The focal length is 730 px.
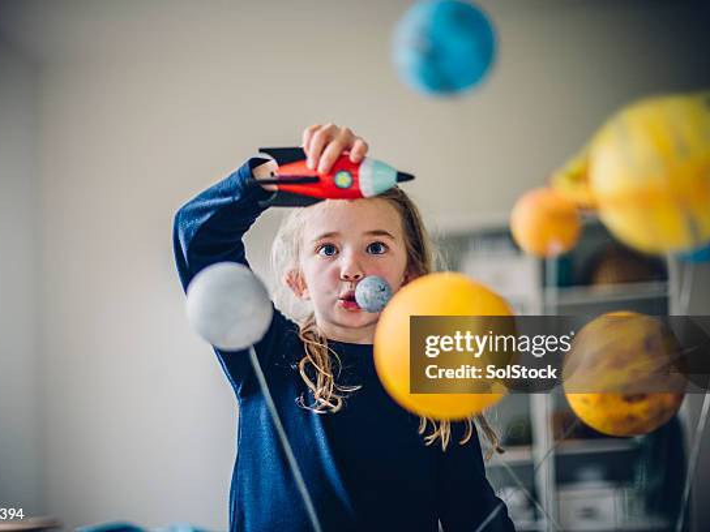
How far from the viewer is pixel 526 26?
1.79m

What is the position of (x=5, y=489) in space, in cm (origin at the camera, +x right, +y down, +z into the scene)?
(-63, 40, 130)

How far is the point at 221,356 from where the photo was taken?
29.3 inches

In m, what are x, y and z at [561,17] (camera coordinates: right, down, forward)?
(0.50, -0.60, 1.78)

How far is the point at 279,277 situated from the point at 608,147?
0.49 meters

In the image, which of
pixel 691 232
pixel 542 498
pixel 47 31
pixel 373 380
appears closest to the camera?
pixel 691 232

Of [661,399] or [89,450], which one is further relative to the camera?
[89,450]

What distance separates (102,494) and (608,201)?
1.32 metres

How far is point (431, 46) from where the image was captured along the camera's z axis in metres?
0.55

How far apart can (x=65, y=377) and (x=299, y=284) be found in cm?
81

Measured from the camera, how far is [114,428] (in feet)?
5.10

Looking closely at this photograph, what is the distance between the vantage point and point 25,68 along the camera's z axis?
1.43 meters

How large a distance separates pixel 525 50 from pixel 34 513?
1.50 meters

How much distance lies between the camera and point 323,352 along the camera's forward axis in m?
0.76

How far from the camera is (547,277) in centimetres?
185

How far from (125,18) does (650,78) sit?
51.7 inches

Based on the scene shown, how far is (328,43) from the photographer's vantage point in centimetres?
161

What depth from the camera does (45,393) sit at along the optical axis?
1.42 metres

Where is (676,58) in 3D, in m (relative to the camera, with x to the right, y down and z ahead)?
(0.81, -0.53, 1.87)

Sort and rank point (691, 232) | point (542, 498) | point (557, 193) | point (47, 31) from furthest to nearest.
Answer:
point (542, 498), point (47, 31), point (557, 193), point (691, 232)

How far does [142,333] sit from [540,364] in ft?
3.55

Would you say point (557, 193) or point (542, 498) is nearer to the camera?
point (557, 193)

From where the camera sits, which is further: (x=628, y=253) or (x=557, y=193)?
(x=628, y=253)
